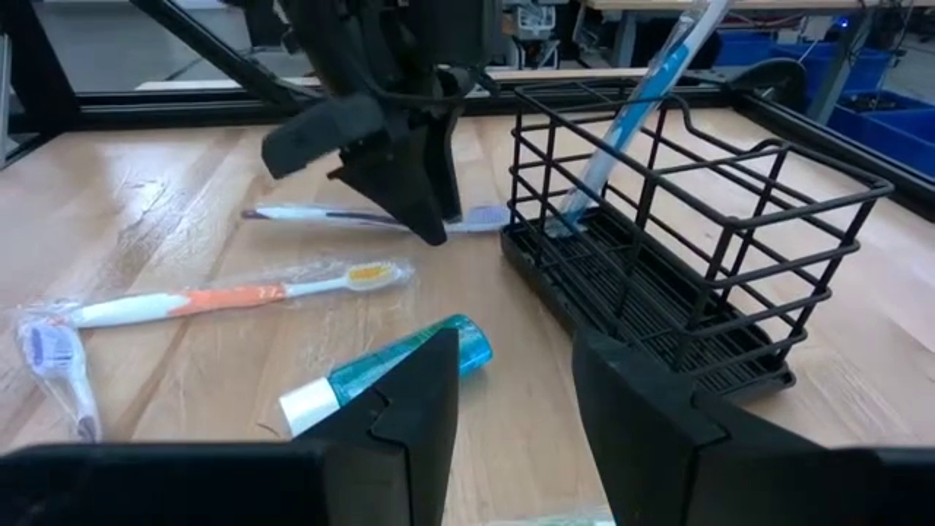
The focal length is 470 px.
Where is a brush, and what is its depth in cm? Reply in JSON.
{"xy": [148, 307], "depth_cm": 24.6}
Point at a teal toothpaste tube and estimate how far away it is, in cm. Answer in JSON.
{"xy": [307, 403], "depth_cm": 18.5}
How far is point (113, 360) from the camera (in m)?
0.227
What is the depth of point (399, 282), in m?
0.278
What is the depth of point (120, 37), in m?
3.723
